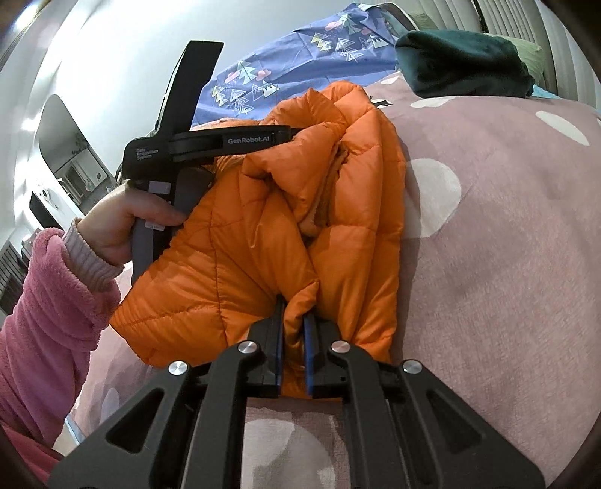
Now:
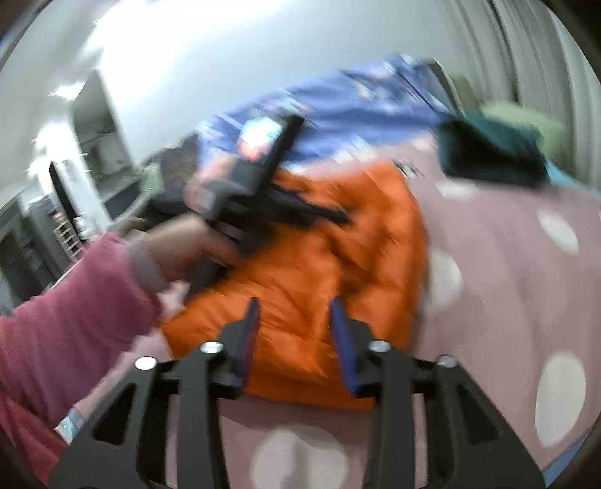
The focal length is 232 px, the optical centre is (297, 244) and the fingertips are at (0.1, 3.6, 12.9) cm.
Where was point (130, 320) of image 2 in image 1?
[78, 313]
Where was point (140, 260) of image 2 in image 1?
[73, 245]
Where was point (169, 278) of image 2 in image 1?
[109, 259]
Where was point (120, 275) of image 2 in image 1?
[54, 264]
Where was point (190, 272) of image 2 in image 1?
[129, 248]
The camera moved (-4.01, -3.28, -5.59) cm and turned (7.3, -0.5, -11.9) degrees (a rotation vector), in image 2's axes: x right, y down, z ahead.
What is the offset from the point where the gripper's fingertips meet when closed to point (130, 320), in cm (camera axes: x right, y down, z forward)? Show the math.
Same point in image 1: (78, 313)
Lens distortion: too large to triangulate
Depth ≈ 15.9 cm
Right of the camera ≈ -14.9 cm
Down from the camera ≈ 6.8 cm
From the fingertips = (right, down, depth) − fingertips = (-14.9, 6.8, 15.9) − (0.1, 3.6, 12.9) = (-15.0, 3.2, 3.0) cm
Would closing now pinch that exact spot? no
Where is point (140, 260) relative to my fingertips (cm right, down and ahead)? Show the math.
Same point in image 1: (73, 245)
Lens distortion: too large to triangulate
Depth ≈ 17.0 cm
Right of the camera ≈ -13.9 cm
Down from the camera ≈ 1.4 cm
From the fingertips = (right, down, depth) − fingertips = (-13.9, 1.4, 17.0) − (0.1, 3.6, 12.9) = (-14.0, -2.2, 4.1) cm
Would closing now pinch that exact spot? no
